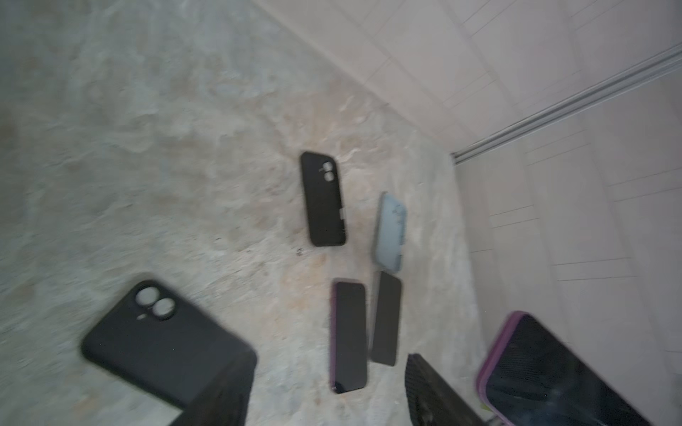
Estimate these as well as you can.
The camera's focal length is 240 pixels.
In this picture, the phone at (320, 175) is positioned, with respect to the black case at (169, 355), to the right.
Toward the black case at (169, 355), the phone must move in the image in this vertical direction: down.
the black case at (169, 355) is the destination; in depth from the camera, the phone goes closer
